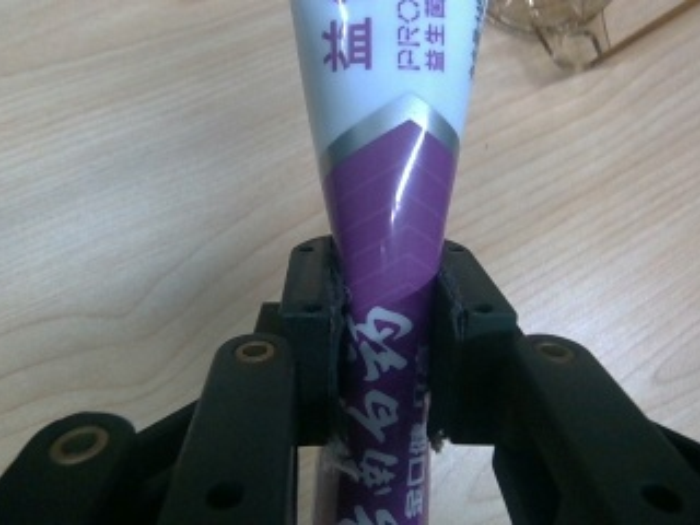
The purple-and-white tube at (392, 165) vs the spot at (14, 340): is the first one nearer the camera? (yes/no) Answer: Yes
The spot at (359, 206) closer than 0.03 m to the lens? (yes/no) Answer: No
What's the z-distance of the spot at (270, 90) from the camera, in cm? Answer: ~19.0 cm
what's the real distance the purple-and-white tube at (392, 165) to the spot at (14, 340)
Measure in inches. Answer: ~6.1 in
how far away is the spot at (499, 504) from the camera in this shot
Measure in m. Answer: ~0.177 m
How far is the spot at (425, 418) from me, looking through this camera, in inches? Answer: ~3.6 in
